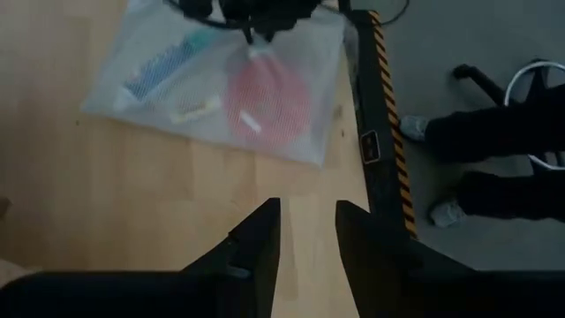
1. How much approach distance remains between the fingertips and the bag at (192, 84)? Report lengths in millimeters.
Something like 322 millimeters.
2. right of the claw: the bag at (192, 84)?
No.
